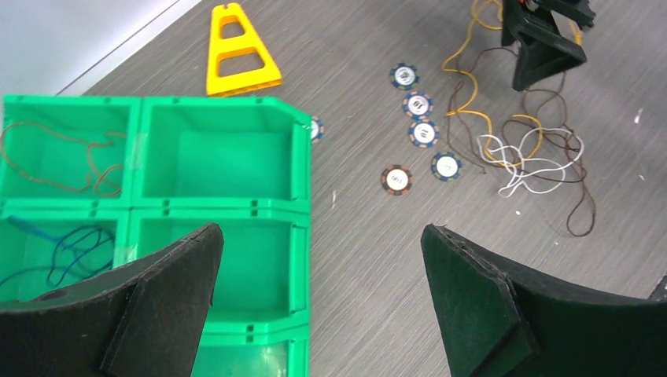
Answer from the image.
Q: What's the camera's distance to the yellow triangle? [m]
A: 0.445
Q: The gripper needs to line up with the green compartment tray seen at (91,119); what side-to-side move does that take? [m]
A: left: 0.277
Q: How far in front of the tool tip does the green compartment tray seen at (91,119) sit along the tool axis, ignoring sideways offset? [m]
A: 0.232
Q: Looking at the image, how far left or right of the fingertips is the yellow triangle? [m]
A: left: 0.137
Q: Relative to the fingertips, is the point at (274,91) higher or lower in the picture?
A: higher
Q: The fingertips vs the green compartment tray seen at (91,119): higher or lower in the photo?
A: lower
